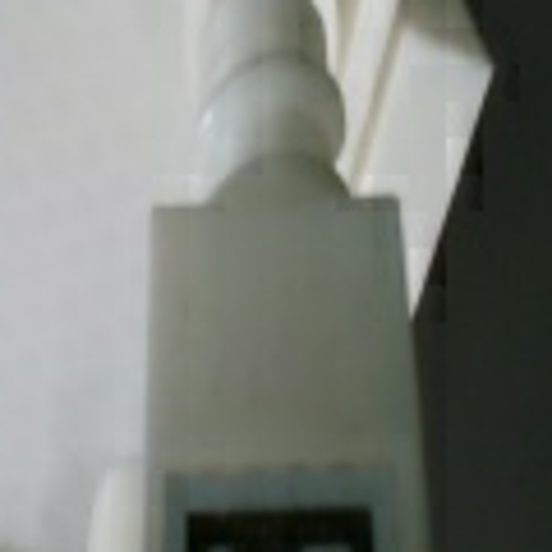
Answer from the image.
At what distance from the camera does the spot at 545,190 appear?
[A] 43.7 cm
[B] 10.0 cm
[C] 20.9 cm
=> C
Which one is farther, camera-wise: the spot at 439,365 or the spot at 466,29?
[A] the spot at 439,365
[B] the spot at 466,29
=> A
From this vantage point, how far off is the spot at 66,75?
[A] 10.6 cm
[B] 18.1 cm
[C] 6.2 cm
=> B
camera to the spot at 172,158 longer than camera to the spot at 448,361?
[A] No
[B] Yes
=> A
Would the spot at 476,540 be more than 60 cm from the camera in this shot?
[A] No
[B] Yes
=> A
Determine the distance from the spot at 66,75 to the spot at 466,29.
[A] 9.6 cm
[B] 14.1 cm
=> A
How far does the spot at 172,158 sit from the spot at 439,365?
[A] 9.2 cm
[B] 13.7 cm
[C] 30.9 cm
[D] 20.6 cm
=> A
